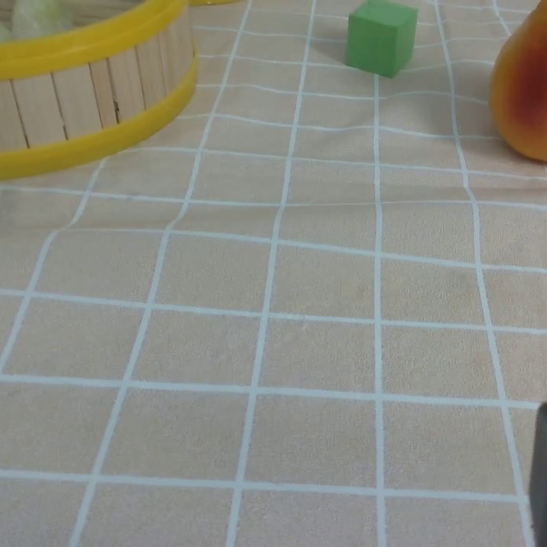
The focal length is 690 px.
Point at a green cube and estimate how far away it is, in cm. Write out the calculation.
Position in the image: (381, 25)
Opposite edges: (348, 34), (413, 41)
Size in the image = √((413 - 348)² + (41 - 34)²) = 65 px
Actual size ≈ 4.3 cm
Distance from the camera = focal length × actual size / size in the image = 690 × 4.3 / 65 = 45.6 cm
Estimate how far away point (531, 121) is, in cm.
36.5
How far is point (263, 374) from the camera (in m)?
0.270
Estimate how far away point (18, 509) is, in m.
0.225
